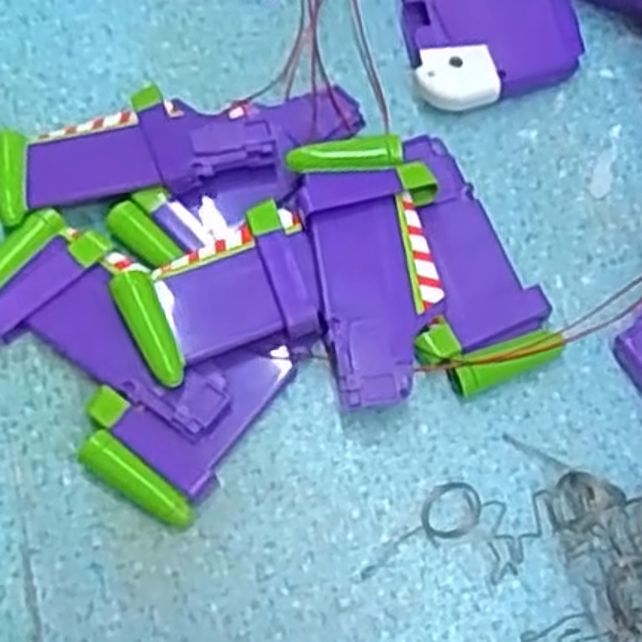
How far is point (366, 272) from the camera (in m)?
0.30
